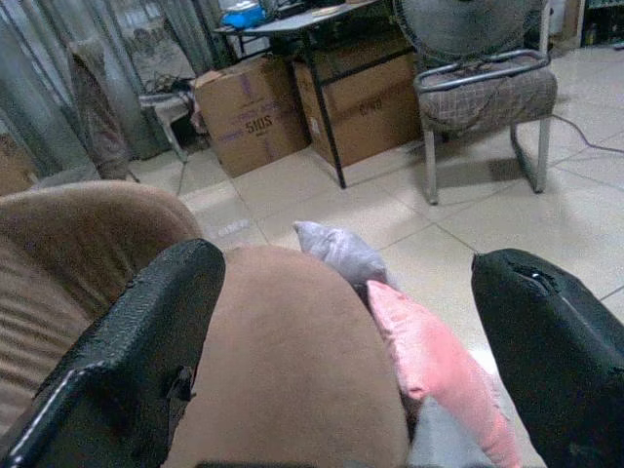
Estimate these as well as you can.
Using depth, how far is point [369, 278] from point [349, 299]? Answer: 10.9 centimetres
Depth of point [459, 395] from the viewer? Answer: 64.2 centimetres
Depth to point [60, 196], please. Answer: 75.8 centimetres
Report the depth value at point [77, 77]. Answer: 129.3 centimetres
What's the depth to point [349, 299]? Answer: 71.6 centimetres
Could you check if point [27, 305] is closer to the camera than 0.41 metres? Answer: no
